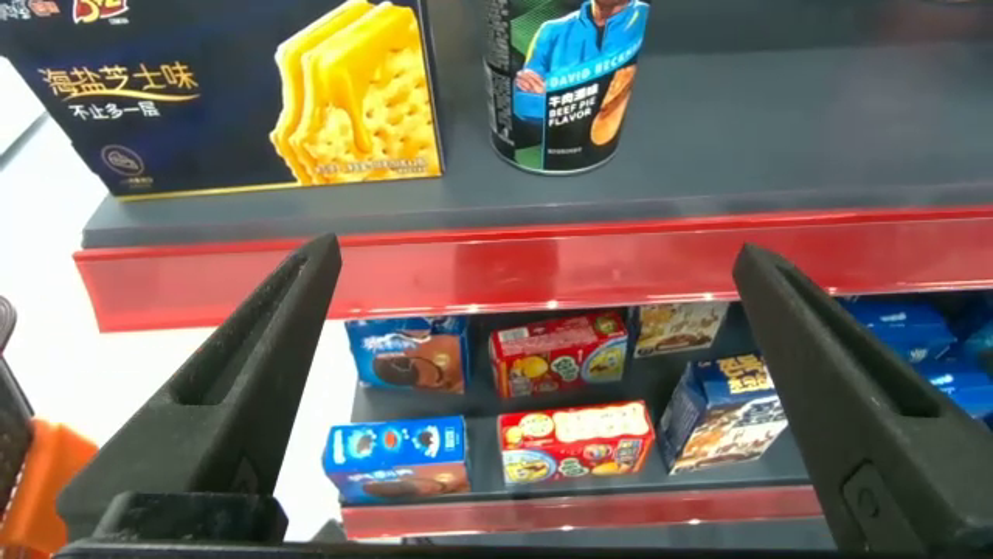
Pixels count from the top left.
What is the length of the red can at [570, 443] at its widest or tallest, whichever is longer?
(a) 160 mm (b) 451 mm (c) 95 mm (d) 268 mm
a
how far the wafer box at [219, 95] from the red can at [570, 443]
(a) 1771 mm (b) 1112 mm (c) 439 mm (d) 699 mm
c
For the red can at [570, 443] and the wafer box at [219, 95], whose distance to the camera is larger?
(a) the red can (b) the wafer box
a
